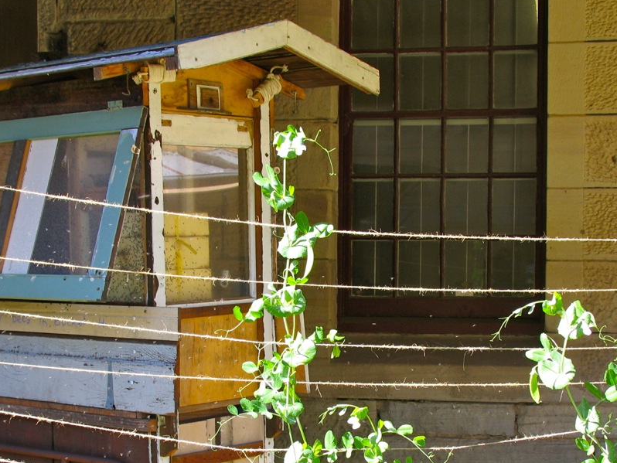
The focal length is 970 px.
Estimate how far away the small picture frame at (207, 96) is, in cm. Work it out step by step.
Opposite edges: (188, 96), (222, 96)
True size ~ 13.2 cm
Size in pixels = 222 - 188 = 34 px
Distance from the camera = focal length * true size / size in pixels = 970 * 13.2 / 34 = 376.6 cm
